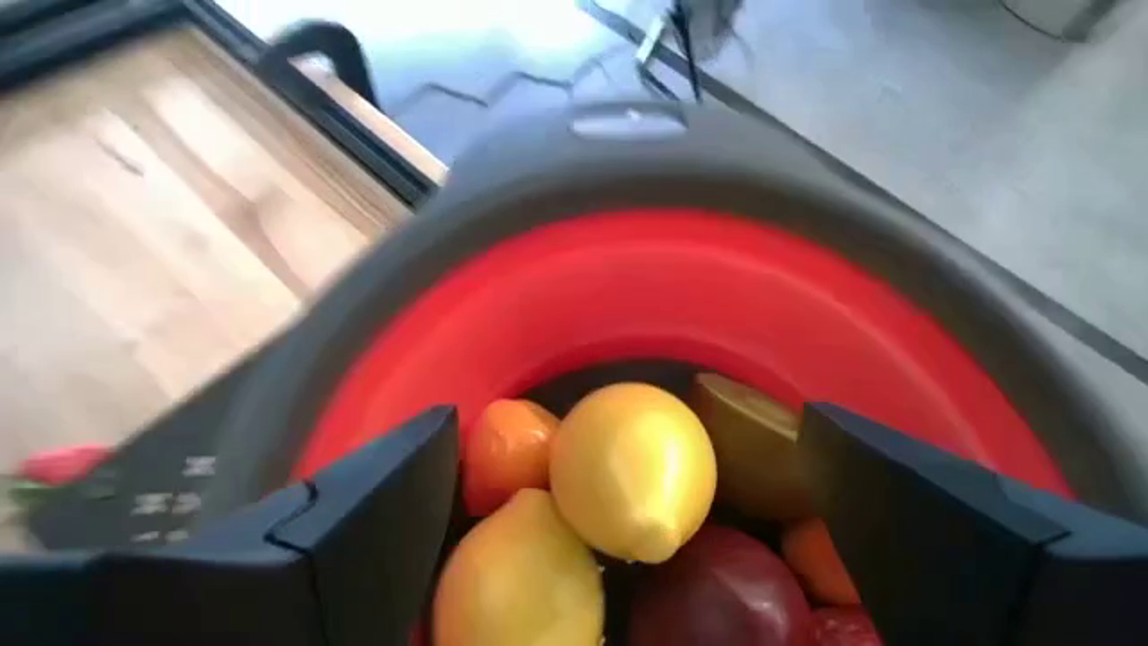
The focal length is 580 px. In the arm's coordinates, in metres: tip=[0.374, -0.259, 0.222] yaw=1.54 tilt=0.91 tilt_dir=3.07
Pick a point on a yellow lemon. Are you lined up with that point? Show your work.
Yellow lemon: at (632, 471)
Spot straight below the gripper: (626, 466)
Error right in the picture ≈ 0.002 m
Error up in the picture ≈ -0.001 m
Picture right, in the arm's axes = (cos(yaw), sin(yaw)) = (cos(1.54), sin(1.54)) = (0.031, 1.000)
Picture up, in the arm's axes = (-sin(yaw), cos(yaw)) = (-1.000, 0.031)
Move = error right * picture right + error up * picture up = 0.002 * (0.031, 1.000) + (-0.001) * (-1.000, 0.031) = (0.001, 0.002) m
Target = tip + move = (0.374, -0.259) + (0.001, 0.002) = (0.375, -0.257) m
Distance to move = sqrt(0.001^2 + 0.002^2) = 0.002 m
Lined up (within 0.02 m)? 0.002 < 0.02, so yes
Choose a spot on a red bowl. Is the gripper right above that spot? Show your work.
Red bowl: at (537, 314)
Spot straight below the gripper: (626, 466)
Error right in the picture ≈ -0.022 m
Error up in the picture ≈ 0.048 m
Picture right, in the arm's axes = (cos(yaw), sin(yaw)) = (cos(1.54), sin(1.54)) = (0.031, 1.000)
Picture up, in the arm's axes = (-sin(yaw), cos(yaw)) = (-1.000, 0.031)
Move = error right * picture right + error up * picture up = -0.022 * (0.031, 1.000) + 0.048 * (-1.000, 0.031) = (-0.049, -0.021) m
Target = tip + move = (0.374, -0.259) + (-0.049, -0.021) = (0.325, -0.280) m
Distance to move = sqrt((-0.049)^2 + (-0.021)^2) = 0.053 m
Lined up (within 0.02 m)? 0.053 >= 0.02, so no
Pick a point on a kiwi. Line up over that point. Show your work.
Kiwi: at (754, 440)
Spot straight below the gripper: (626, 466)
Error right in the picture ≈ 0.039 m
Error up in the picture ≈ 0.015 m
Picture right, in the arm's axes = (cos(yaw), sin(yaw)) = (cos(1.54), sin(1.54)) = (0.031, 1.000)
Picture up, in the arm's axes = (-sin(yaw), cos(yaw)) = (-1.000, 0.031)
Move = error right * picture right + error up * picture up = 0.039 * (0.031, 1.000) + 0.015 * (-1.000, 0.031) = (-0.014, 0.039) m
Target = tip + move = (0.374, -0.259) + (-0.014, 0.039) = (0.360, -0.220) m
Distance to move = sqrt((-0.014)^2 + 0.039^2) = 0.041 m
Lined up before moving (within 0.02 m)? 0.041 >= 0.02, so no
